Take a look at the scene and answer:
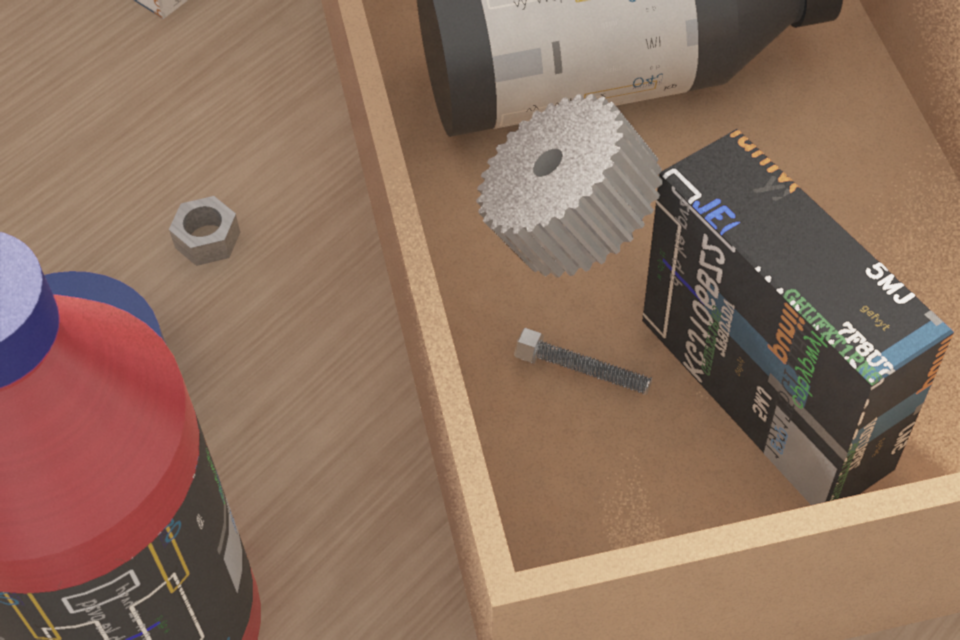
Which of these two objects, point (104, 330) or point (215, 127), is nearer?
point (104, 330)

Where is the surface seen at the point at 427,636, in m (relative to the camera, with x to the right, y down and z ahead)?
(-0.015, 0.088, 0.405)

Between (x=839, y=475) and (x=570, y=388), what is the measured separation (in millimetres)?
88

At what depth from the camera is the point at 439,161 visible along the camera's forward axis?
499 mm

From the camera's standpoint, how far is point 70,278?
0.455 metres

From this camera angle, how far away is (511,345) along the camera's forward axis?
0.456 meters

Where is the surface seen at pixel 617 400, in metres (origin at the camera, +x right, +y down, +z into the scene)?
(0.042, 0.024, 0.443)

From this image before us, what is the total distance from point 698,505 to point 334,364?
0.121m

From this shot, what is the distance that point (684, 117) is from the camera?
508 millimetres

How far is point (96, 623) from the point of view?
1.080ft

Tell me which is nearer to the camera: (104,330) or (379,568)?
(104,330)

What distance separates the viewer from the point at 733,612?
365mm

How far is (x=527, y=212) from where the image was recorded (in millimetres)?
390

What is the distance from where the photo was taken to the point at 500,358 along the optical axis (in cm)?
45.3

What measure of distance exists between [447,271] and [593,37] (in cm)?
8.8

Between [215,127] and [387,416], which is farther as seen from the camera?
[215,127]

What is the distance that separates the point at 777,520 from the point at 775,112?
20.9cm

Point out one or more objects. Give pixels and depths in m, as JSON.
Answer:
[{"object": "bolt", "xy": [578, 362], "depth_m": 0.444}, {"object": "box", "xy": [788, 320], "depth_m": 0.379}]
